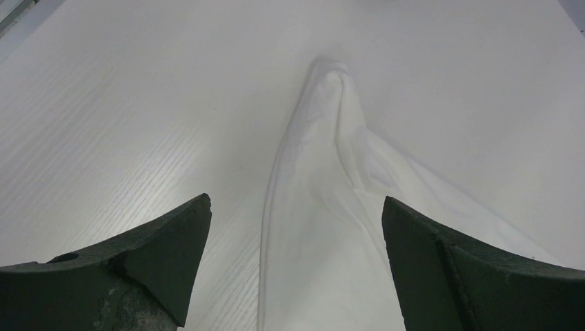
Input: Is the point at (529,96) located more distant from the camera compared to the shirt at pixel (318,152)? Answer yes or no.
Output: yes
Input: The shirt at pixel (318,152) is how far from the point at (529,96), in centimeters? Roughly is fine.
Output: 33 cm
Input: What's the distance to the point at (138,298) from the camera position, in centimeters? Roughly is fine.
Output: 8 cm
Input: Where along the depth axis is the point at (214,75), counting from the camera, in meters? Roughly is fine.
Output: 0.29 m
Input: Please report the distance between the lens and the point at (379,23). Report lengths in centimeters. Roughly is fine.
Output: 34 cm
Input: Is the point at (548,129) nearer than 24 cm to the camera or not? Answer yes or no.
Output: no
